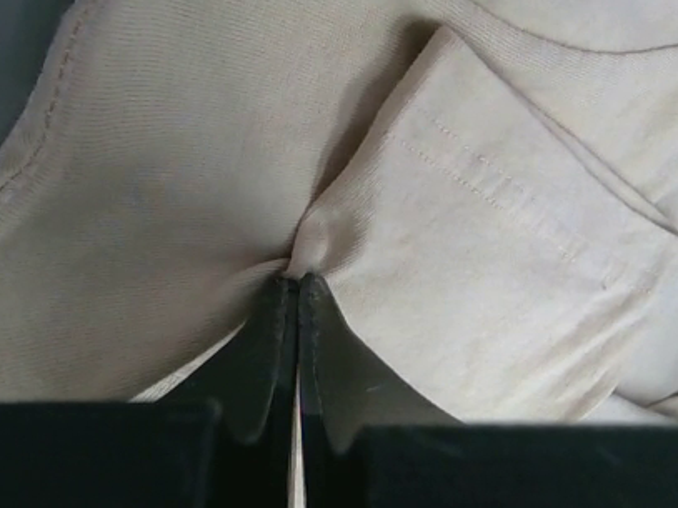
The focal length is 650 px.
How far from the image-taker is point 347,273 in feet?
0.487

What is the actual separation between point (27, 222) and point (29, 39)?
1.08 inches

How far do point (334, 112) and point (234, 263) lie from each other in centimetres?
3.7

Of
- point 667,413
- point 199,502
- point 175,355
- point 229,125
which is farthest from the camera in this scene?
point 667,413

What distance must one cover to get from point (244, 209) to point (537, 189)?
0.284 ft

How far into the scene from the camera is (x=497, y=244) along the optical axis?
0.584 feet

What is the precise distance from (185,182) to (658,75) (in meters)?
0.142

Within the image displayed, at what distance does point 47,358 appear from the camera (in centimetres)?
11.4

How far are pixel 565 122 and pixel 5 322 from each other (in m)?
0.143

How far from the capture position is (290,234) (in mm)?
139

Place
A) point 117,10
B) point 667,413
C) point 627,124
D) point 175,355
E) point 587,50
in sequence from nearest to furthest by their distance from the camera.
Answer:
point 117,10 → point 175,355 → point 587,50 → point 627,124 → point 667,413

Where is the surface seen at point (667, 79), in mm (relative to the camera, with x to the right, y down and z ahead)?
(94, -50, 189)

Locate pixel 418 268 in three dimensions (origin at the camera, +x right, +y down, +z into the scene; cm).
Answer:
(2.0, 0.3, 16.5)

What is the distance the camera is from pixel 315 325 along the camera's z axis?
0.360ft

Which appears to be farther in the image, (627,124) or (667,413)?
(667,413)

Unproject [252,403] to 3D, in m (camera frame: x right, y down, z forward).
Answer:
(-0.010, 0.018, 0.078)

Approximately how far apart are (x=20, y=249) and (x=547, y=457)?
0.089 meters

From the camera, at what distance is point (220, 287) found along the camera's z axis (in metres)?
0.133

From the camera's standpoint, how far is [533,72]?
0.153 metres

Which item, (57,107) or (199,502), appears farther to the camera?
(57,107)

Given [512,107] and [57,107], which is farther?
[512,107]

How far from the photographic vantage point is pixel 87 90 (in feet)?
0.301

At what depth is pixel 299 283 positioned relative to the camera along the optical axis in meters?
0.138
